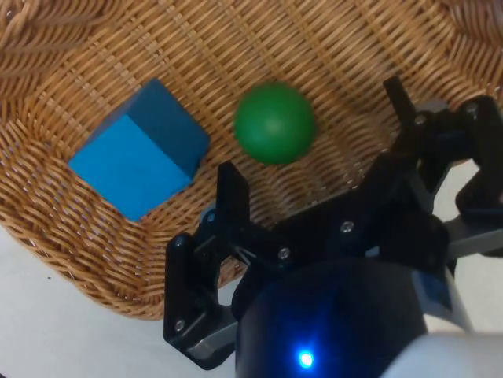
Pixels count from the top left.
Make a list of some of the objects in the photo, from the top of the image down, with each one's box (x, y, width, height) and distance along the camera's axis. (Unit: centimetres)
1. brown wicker basket: [0, 0, 503, 319], 28.3 cm
2. blue cube: [69, 80, 140, 140], 24.5 cm
3. green ball: [234, 82, 82, 82], 24.9 cm

